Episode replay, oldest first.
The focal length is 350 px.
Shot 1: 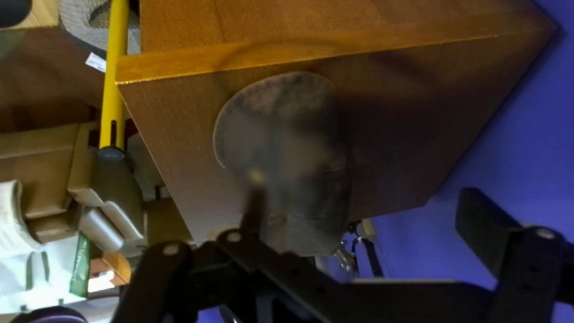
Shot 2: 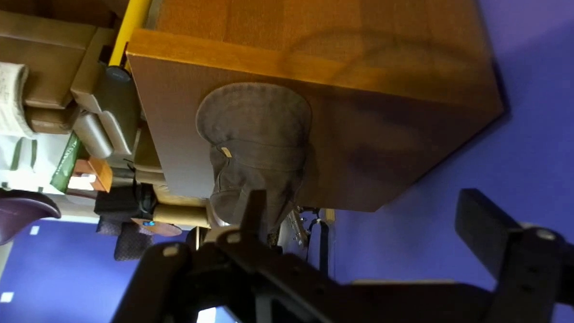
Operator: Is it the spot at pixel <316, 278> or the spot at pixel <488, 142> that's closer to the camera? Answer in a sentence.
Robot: Between the spot at pixel <316, 278> and the spot at pixel <488, 142>, the one closer to the camera is the spot at pixel <316, 278>.
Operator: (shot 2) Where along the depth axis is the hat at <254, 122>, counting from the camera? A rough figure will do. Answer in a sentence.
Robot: From where the picture was taken, the hat at <254, 122> is about 37 centimeters away.
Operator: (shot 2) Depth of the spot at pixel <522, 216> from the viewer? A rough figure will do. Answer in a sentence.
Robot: The spot at pixel <522, 216> is at a depth of 38 centimeters.
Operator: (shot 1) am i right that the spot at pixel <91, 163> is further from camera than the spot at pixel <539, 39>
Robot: Yes
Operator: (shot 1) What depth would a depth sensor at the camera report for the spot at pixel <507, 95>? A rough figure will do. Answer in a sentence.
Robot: The estimated depth of the spot at pixel <507, 95> from the camera is 42 centimeters.
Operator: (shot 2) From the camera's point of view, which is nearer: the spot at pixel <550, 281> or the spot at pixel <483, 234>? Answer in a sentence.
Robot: Between the spot at pixel <550, 281> and the spot at pixel <483, 234>, the lens is nearest to the spot at pixel <550, 281>.
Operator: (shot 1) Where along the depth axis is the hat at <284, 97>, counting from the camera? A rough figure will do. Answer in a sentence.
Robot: The camera is separated from the hat at <284, 97> by 30 centimeters.
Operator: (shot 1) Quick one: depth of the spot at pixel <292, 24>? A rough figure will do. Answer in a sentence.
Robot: The spot at pixel <292, 24> is at a depth of 32 centimeters.
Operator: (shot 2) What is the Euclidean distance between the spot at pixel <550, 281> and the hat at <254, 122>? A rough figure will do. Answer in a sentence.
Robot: The real-world distance between the spot at pixel <550, 281> and the hat at <254, 122> is approximately 31 centimeters.
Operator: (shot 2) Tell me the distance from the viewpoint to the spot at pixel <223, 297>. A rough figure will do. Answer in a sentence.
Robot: The distance from the camera to the spot at pixel <223, 297> is 12 centimeters.
